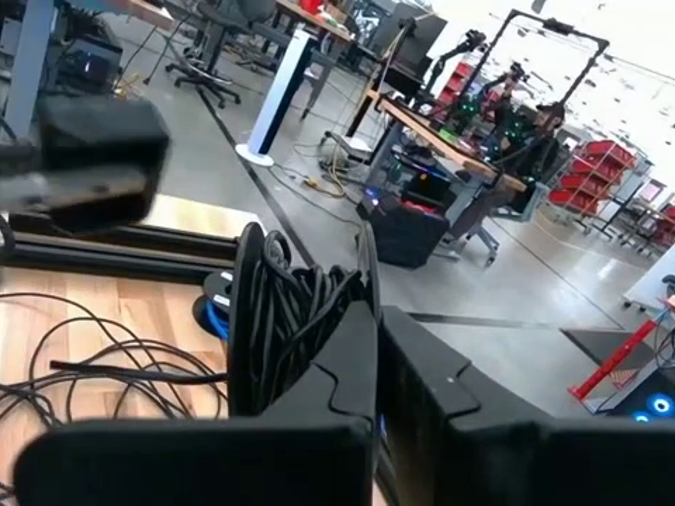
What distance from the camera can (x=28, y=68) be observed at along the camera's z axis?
1.612 metres

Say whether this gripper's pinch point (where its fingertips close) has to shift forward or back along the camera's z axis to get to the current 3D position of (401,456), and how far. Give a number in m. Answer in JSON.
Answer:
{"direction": "back", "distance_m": 0.030}

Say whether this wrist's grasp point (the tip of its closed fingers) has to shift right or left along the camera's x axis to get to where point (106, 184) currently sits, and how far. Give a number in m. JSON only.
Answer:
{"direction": "left", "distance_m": 0.087}

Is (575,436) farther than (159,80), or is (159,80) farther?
(159,80)

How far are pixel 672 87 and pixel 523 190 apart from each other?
9.351 ft

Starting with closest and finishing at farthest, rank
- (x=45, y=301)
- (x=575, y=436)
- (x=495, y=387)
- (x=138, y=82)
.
(x=575, y=436), (x=495, y=387), (x=45, y=301), (x=138, y=82)

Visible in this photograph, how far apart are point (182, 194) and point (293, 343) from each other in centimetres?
241.4

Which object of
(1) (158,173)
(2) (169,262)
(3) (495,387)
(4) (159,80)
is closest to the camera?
(3) (495,387)

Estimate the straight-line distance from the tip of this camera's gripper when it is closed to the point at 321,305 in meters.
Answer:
0.024

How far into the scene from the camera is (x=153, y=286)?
0.455 metres

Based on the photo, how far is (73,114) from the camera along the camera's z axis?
12.8cm

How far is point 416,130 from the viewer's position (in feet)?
10.338

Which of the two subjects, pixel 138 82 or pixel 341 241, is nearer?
pixel 341 241

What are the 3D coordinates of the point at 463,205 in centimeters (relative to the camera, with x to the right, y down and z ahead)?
(88.2, -33.1, 319.9)

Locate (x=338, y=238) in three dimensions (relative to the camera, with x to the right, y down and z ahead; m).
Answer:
(0.003, -0.093, 2.859)

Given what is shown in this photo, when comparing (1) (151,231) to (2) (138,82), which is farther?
(2) (138,82)

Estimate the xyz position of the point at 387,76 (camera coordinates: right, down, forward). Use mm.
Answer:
(406, -1440, 3692)

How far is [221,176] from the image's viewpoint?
2.795 m

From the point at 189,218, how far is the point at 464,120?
129.11 inches

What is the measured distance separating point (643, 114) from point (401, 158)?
335.4cm

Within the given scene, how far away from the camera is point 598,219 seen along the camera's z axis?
554.3 cm

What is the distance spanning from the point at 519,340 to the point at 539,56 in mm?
2218

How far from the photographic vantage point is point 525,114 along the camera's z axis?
3.323 meters

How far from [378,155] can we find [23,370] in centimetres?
346.8

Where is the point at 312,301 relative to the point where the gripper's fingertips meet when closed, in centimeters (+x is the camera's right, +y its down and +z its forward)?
(-1.6, -0.4, 2.2)

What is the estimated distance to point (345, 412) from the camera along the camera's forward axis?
0.191 ft

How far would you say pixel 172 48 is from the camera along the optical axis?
3.945m
